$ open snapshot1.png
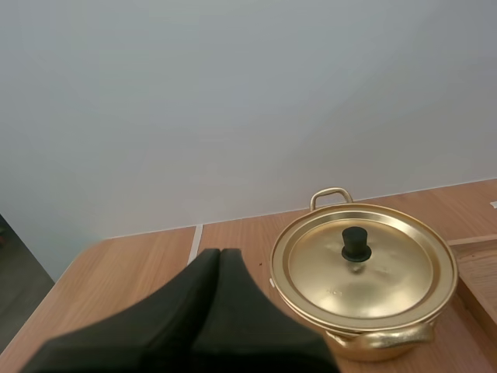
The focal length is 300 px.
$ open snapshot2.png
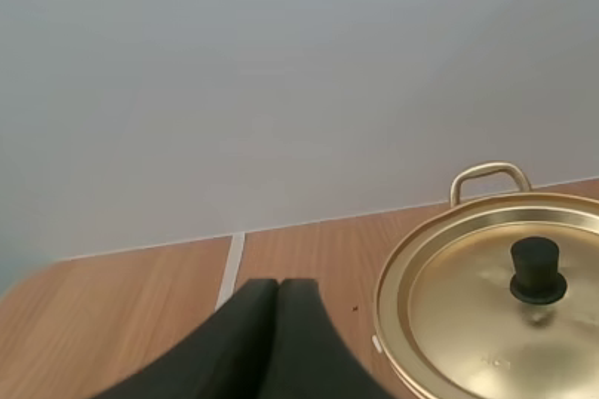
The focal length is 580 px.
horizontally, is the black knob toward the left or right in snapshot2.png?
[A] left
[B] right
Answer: [B]
